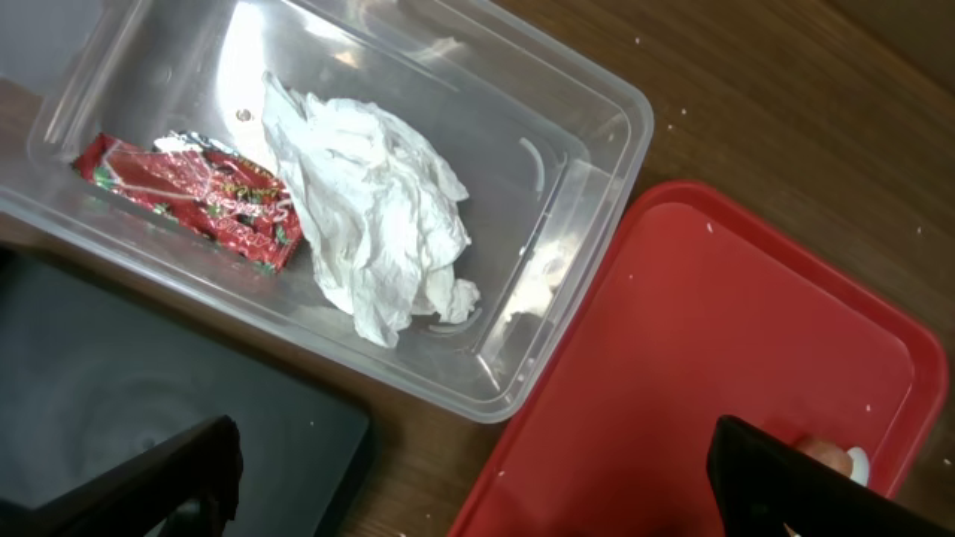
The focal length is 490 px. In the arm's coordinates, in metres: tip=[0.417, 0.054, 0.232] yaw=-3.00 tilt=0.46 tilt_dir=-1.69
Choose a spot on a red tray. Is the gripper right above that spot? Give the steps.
Red tray: at (724, 327)
Spot straight below the gripper: (432, 316)
Error right in the picture ≈ 0.221 m
Error up in the picture ≈ -0.011 m
Picture right, in the arm's axes = (cos(yaw), sin(yaw)) = (cos(-3.00), sin(-3.00)) = (-0.990, -0.141)
Picture up, in the arm's axes = (-sin(yaw), cos(yaw)) = (0.141, -0.990)
Move = error right × picture right + error up × picture up = 0.221 × (-0.990, -0.141) + (-0.011) × (0.141, -0.990) = (-0.220, -0.020) m
Target = tip + move = (0.417, 0.054) + (-0.220, -0.020) = (0.197, 0.034) m
Length of the move = √((-0.220)² + (-0.020)²) = 0.221 m
Lined up (within 0.02 m)? 0.221 ≥ 0.02, so no
